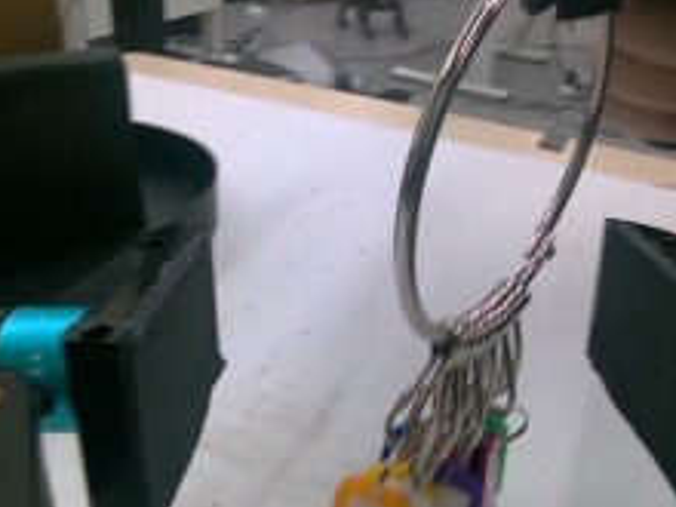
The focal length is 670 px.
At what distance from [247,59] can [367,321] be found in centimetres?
189.5

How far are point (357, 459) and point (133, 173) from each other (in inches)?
7.76

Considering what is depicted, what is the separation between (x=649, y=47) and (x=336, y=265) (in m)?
0.20

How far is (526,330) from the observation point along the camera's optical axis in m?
0.32

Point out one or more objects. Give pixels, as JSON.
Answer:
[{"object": "key ring", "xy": [493, 155]}]

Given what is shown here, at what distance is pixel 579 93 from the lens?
268.5cm

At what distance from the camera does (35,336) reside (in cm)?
8.2

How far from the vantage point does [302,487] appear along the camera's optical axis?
231 millimetres

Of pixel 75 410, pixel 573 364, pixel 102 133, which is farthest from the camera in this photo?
pixel 102 133

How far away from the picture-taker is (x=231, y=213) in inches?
15.61

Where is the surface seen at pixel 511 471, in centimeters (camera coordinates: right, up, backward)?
(6.4, -8.0, -24.2)

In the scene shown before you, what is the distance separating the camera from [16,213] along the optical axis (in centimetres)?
31.8

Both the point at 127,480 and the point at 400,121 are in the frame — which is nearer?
the point at 127,480

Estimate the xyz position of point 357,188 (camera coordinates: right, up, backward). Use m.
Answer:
(0.013, 0.042, -0.436)

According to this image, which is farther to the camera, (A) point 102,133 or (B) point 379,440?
(A) point 102,133

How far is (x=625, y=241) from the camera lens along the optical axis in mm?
103

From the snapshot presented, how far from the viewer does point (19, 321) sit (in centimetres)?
8.4
